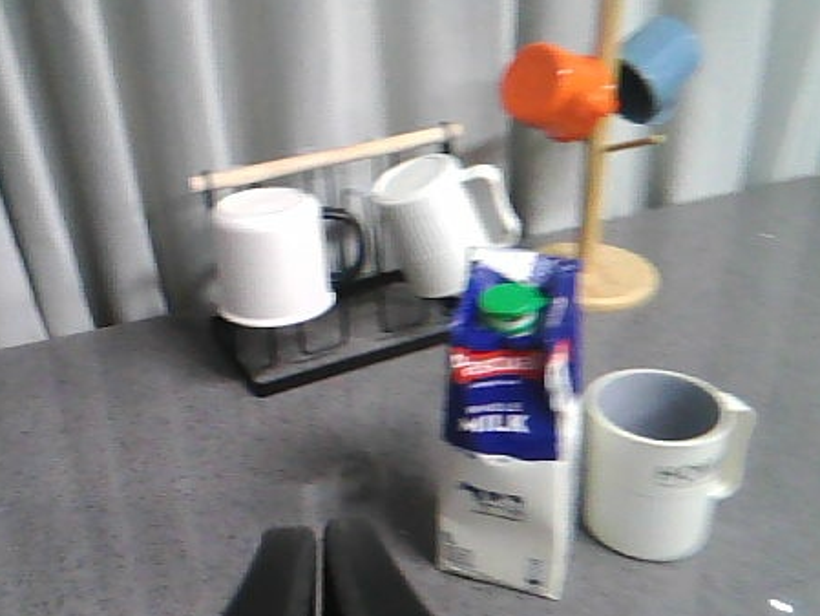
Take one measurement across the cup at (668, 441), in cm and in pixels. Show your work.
Actual span ≈ 12.2 cm
Edges: (666, 562), (670, 372)
Span in the image = √((670 − 666)² + (562 − 372)²) = 190 px
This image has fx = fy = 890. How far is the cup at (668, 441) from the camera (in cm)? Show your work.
Depth = focal length × actual span / span in the image = 890 × 12.2 / 190 = 57.1 cm
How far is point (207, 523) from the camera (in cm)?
62.9
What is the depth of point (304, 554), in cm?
10.5
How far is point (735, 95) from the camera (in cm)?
98.3
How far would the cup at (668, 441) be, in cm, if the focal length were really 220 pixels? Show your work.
Depth = focal length × actual span / span in the image = 220 × 12.2 / 190 = 14.1 cm
